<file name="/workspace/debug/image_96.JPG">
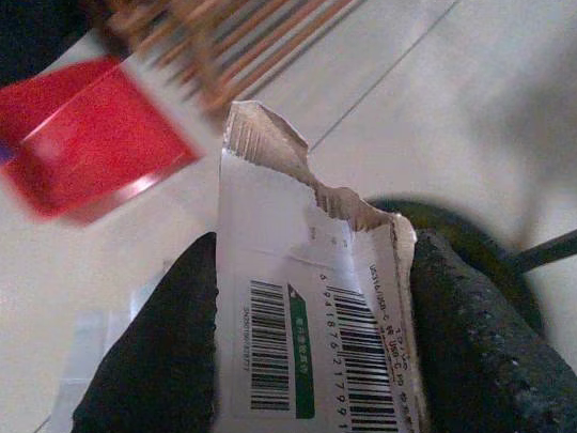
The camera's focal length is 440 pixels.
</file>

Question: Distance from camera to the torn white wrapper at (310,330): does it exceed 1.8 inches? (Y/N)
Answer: Y.

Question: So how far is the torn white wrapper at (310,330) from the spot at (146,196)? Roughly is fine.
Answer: 25 inches.

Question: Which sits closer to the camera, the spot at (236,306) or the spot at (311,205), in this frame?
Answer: The spot at (236,306).

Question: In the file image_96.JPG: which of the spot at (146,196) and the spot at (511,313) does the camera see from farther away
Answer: The spot at (146,196).

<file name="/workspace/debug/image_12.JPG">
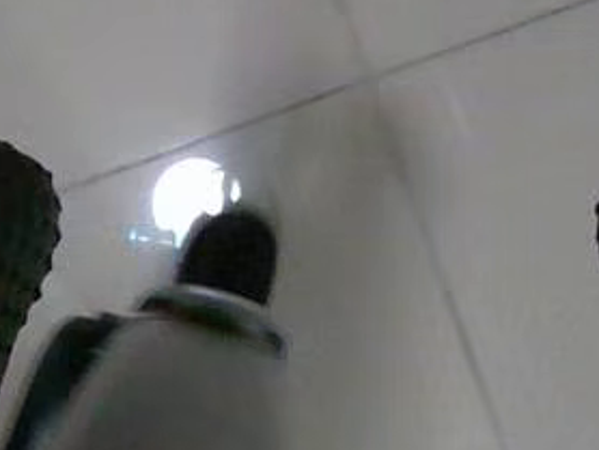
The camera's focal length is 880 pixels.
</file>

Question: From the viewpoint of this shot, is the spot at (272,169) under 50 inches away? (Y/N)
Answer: Y.

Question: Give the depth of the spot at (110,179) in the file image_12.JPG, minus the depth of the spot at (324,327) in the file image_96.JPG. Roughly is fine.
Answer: 21 inches.

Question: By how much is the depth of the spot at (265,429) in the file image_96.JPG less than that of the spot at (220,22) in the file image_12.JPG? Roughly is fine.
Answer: 21 inches.

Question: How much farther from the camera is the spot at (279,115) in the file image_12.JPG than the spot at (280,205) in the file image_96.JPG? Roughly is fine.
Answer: 20 inches.

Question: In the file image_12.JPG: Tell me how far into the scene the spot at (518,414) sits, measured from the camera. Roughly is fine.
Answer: 26 inches.

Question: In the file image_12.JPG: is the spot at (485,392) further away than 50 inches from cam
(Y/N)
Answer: N.

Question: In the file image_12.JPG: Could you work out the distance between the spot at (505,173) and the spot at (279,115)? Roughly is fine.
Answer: 7 inches.

